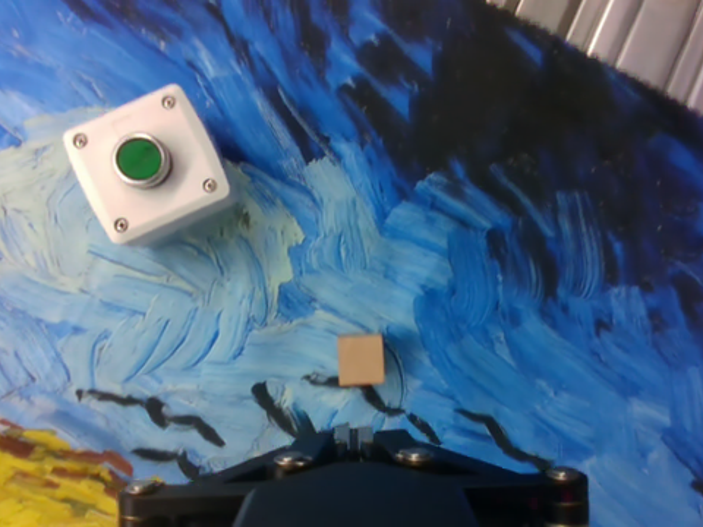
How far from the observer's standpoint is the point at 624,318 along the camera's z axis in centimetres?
44.6

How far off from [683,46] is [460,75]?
15.9cm

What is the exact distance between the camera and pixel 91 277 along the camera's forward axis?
43.3 cm

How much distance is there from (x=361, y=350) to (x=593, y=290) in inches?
6.53

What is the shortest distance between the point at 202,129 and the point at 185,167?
0.02 m

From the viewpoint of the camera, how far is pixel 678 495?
44.4cm

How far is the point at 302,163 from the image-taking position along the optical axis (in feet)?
1.45

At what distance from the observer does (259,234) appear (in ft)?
1.44

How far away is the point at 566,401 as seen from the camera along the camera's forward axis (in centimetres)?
44.3

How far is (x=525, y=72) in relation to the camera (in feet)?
1.48

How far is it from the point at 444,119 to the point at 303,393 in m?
0.21

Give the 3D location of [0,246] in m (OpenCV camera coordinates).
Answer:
(-0.224, -0.011, 0.431)

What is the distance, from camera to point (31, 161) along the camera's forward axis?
433mm

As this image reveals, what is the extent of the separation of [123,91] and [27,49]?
67mm

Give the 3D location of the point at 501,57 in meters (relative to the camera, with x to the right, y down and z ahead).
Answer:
(0.103, -0.141, 0.449)

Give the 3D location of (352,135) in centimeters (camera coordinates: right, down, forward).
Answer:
(0.1, -8.6, 44.3)

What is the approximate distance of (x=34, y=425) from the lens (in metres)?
0.43

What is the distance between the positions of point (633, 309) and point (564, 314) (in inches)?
1.87
